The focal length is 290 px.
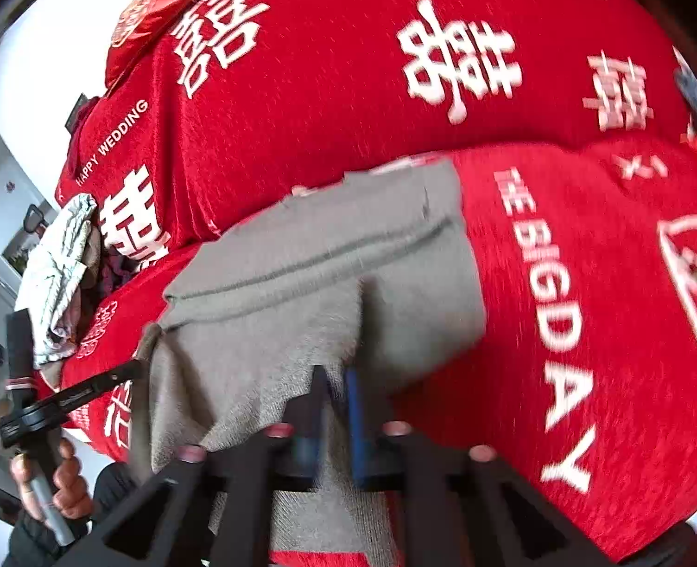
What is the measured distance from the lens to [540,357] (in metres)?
0.141

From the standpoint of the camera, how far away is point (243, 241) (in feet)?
1.310

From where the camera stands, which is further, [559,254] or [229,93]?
[229,93]

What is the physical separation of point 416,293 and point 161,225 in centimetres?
67.6

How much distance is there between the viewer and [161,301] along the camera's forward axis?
497mm

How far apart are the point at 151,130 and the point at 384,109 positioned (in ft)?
1.781

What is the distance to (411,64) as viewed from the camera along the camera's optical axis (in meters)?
0.321

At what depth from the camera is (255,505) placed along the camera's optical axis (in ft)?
0.149

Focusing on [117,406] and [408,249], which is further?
[117,406]

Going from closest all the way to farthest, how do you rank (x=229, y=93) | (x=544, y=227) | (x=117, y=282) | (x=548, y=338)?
1. (x=548, y=338)
2. (x=544, y=227)
3. (x=229, y=93)
4. (x=117, y=282)

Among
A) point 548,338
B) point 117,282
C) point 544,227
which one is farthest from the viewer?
point 117,282

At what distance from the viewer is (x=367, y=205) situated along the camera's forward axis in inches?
12.21

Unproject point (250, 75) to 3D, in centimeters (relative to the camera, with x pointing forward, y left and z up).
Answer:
(37.5, 16.3, 36.3)

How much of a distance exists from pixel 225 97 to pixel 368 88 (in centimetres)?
25.9

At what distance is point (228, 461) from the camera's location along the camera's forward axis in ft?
0.208

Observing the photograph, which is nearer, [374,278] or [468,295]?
[468,295]

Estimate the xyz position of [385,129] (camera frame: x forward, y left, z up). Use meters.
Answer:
(0.397, -0.060, 0.241)

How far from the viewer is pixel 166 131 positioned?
1.544 feet

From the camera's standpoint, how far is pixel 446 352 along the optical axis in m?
0.169

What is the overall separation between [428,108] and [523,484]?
44.6 centimetres

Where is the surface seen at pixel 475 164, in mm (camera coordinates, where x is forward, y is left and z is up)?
(342, -176, 165)

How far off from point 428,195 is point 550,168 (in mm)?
187

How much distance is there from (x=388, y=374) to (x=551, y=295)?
0.127 metres
